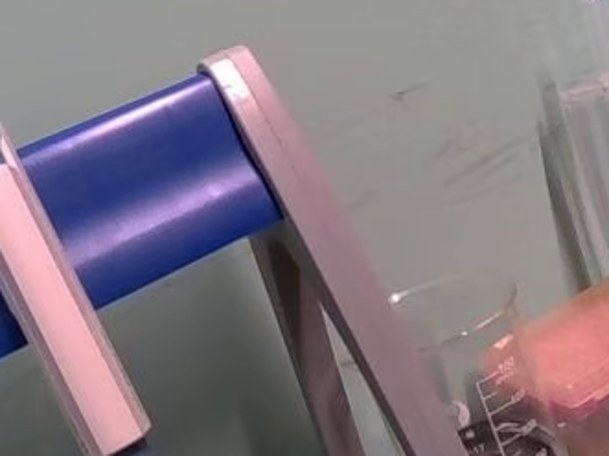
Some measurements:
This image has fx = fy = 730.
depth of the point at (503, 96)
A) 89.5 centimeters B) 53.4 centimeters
B) 53.4 centimeters
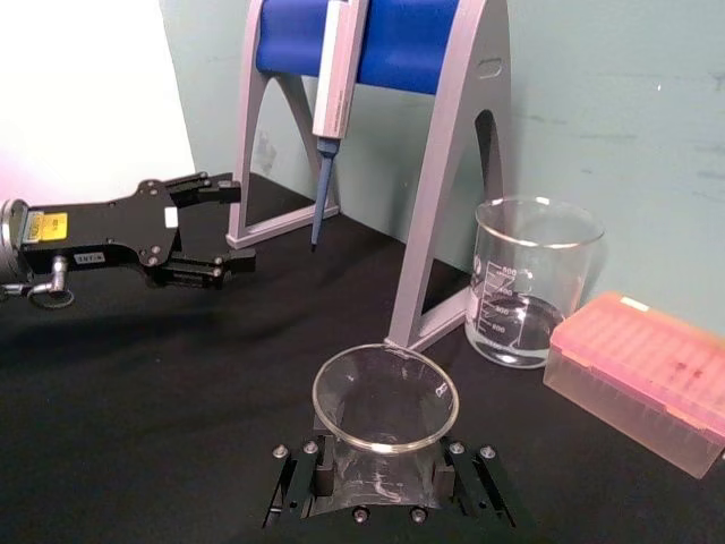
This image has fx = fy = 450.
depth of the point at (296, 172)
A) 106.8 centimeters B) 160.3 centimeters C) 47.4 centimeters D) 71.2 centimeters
D) 71.2 centimeters
